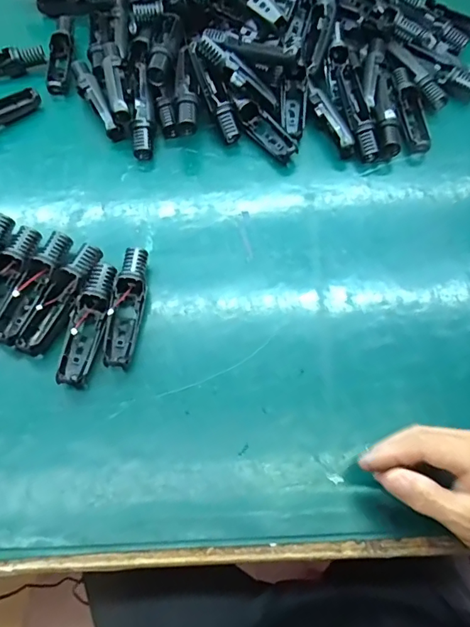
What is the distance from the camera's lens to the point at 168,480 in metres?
0.398

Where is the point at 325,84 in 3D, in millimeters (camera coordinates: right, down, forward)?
(113, -285, 574)

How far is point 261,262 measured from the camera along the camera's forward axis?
0.490 metres

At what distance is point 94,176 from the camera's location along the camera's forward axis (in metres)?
0.540

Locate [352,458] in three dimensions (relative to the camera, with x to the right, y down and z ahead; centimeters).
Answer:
(10.4, 12.9, 40.8)

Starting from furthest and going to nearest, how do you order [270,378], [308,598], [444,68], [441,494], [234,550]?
1. [444,68]
2. [308,598]
3. [270,378]
4. [234,550]
5. [441,494]

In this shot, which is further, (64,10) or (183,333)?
(64,10)

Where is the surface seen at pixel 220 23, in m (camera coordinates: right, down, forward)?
(-0.018, -0.375, 0.596)

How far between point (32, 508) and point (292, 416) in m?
0.235

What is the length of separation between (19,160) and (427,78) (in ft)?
1.670

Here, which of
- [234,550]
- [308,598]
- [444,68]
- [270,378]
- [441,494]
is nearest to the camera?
[441,494]

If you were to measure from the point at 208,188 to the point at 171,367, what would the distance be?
22.1cm

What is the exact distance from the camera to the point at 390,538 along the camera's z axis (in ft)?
1.252

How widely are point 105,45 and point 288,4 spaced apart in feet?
0.790

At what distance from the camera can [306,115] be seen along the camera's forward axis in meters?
0.564

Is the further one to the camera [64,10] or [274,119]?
[64,10]

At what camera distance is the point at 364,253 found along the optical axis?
0.504 metres

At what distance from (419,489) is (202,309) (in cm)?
24.9

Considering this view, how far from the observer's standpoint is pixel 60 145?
56.6cm

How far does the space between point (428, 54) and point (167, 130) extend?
35.7 cm

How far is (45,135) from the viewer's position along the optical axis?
0.573m

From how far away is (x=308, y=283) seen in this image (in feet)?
1.581

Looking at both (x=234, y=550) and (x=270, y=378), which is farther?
(x=270, y=378)
